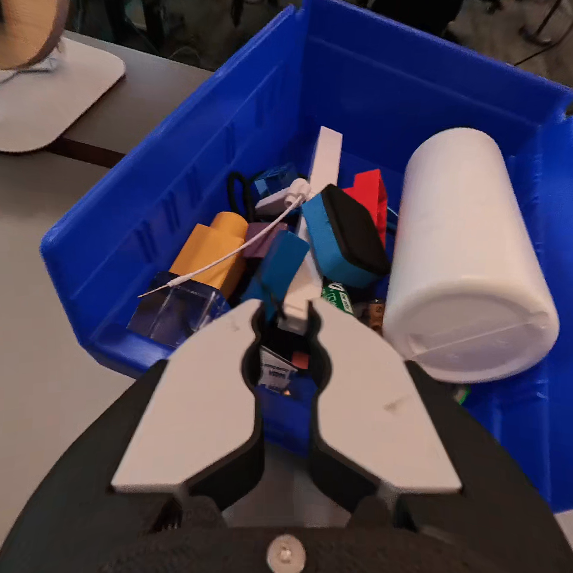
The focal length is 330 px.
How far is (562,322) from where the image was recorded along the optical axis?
15.5 cm

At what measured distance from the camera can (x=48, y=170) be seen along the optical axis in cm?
27.2

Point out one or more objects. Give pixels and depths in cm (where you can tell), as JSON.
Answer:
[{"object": "blue bin", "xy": [362, 69], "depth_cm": 29.0}, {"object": "thin black wire", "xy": [275, 301]}]

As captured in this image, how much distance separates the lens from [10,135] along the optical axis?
0.279m

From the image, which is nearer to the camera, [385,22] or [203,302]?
[203,302]

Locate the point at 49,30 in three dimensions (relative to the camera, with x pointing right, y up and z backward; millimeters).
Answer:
(-120, 128, -186)

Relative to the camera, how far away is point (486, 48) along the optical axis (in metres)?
2.374

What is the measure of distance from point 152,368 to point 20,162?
10.80 inches

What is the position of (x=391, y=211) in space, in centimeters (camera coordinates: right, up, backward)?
(9.2, 6.3, -30.0)

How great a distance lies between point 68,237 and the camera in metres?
0.124

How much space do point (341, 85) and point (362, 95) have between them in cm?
2.0

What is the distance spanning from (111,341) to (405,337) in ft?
0.455

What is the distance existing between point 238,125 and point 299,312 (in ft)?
0.434

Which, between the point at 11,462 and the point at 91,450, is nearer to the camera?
the point at 91,450

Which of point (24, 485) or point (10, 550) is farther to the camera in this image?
point (24, 485)

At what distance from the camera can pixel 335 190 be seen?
0.195m

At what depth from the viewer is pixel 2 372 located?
0.183m

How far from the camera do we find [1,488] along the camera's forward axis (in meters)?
0.153
